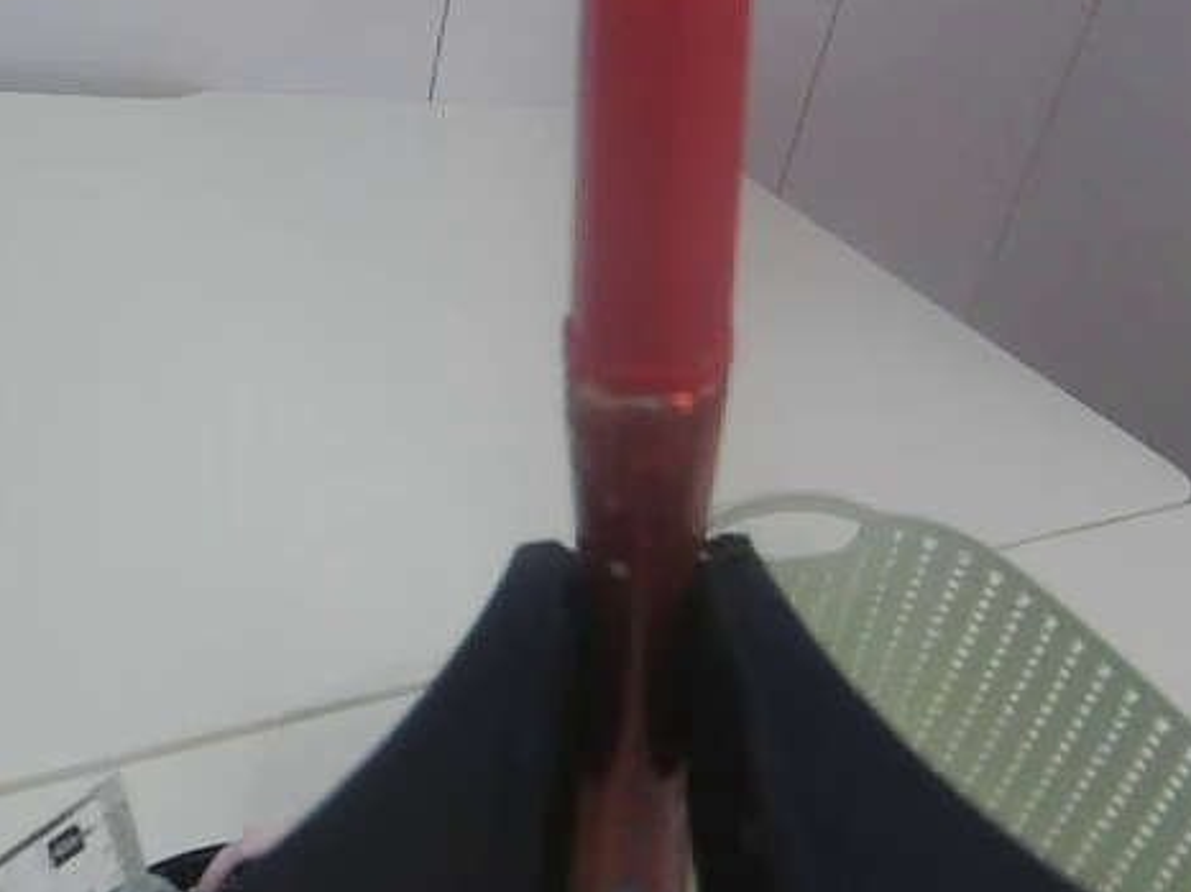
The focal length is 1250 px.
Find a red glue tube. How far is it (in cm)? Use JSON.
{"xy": [665, 3], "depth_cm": 8.8}
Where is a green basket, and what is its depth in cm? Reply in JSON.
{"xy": [982, 673], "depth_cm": 42.5}
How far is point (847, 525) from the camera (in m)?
0.46
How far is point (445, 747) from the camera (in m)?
0.08
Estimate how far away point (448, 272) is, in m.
0.73
